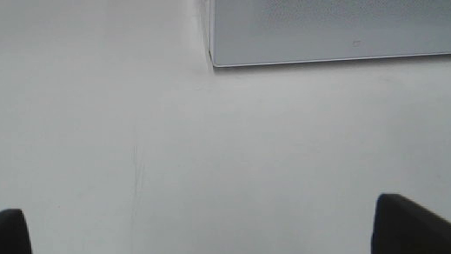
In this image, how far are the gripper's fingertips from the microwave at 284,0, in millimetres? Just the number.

396

